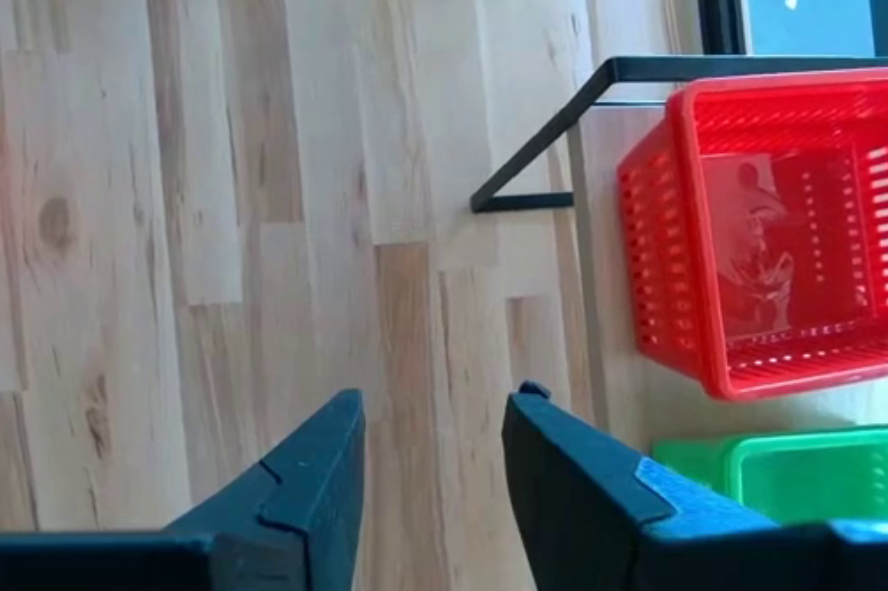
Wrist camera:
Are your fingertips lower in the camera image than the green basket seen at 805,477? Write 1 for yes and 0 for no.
0

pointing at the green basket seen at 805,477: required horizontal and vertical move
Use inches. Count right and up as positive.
(7.7, -4.6)

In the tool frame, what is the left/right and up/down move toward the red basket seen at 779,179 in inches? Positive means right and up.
(7.2, 0.8)

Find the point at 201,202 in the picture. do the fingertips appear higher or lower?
lower

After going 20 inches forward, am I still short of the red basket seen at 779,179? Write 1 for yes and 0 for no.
0

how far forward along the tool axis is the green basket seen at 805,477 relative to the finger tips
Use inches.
5.4

